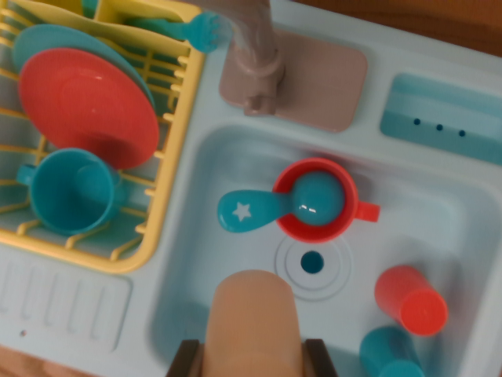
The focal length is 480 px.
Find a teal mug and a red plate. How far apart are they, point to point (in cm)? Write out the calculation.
Teal mug: pixel (74, 192), depth ≈ 36.9 cm
Red plate: pixel (86, 106), depth ≈ 34.0 cm
Gap across the image ≈ 6.4 cm
Depth gap = 36.9 - 34.0 = 2.9 cm
Straight-line distance = √(gap across the image² + depth gap²) = √(6.4² + 2.9²) = 7.0 cm
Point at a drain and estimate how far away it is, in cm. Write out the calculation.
Pixel: (312, 261)
Edges: (304, 254), (320, 270)
Size in pixels = √((320 - 304)² + (270 - 254)²) = 23 px
True size ≈ 1.7 cm
Depth = focal length · true size / size in pixels = 480 · 1.7 / 23 = 35.5 cm
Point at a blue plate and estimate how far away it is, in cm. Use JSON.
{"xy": [48, 39], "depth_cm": 30.0}
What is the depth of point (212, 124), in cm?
30.8
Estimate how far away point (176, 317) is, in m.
0.361
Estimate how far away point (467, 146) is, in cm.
33.8
